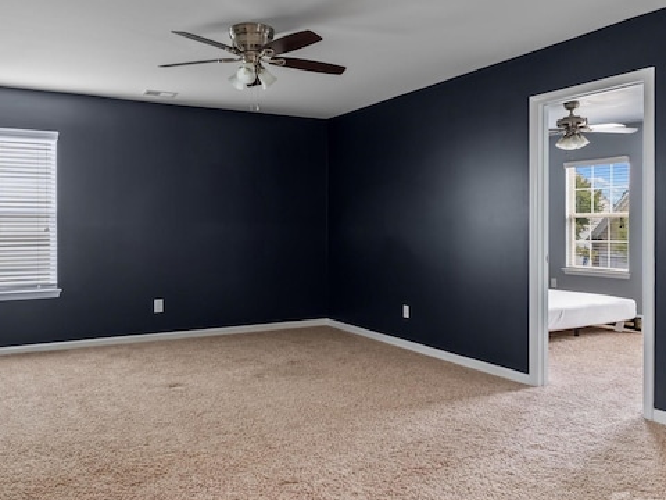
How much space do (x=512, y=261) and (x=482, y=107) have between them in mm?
1289

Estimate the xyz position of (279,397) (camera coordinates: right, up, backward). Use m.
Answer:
(-0.36, -1.00, -3.84)

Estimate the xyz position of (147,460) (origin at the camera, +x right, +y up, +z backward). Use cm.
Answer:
(-92, -104, -279)

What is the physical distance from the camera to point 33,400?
3746mm

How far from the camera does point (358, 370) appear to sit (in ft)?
15.2

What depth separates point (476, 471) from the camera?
106 inches

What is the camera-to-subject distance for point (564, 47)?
399 cm

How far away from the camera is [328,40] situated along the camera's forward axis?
12.8ft

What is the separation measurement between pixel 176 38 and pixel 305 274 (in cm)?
349

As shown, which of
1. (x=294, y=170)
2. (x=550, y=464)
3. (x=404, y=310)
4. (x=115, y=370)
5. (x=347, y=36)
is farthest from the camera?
(x=294, y=170)

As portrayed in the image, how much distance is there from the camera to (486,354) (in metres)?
4.67

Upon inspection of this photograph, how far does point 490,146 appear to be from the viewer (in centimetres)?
462

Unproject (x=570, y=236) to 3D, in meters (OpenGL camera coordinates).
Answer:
(3.31, 0.19, -8.02)

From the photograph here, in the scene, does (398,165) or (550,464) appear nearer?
(550,464)

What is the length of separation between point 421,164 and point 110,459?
12.2 ft

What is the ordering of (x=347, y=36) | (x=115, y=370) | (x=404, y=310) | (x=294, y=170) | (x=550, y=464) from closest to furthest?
(x=550, y=464) < (x=347, y=36) < (x=115, y=370) < (x=404, y=310) < (x=294, y=170)

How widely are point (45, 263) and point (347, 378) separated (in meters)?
3.11

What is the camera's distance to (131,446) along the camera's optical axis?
2967mm

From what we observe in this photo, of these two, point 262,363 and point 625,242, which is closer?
point 262,363

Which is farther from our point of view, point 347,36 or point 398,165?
point 398,165

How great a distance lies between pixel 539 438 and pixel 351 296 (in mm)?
3445

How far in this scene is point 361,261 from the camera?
20.6ft

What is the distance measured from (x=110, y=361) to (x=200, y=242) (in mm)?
1677
